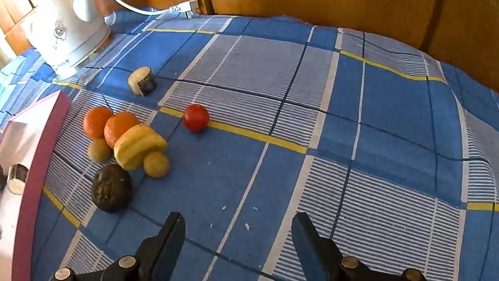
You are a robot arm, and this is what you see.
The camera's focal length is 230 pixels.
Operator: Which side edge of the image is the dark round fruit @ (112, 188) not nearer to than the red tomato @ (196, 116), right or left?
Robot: right
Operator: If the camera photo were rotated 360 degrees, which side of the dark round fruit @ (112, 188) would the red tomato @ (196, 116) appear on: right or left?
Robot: right
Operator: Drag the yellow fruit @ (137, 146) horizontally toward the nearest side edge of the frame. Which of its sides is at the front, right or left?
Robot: left
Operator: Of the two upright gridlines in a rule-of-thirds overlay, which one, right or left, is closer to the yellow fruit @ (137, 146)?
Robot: left
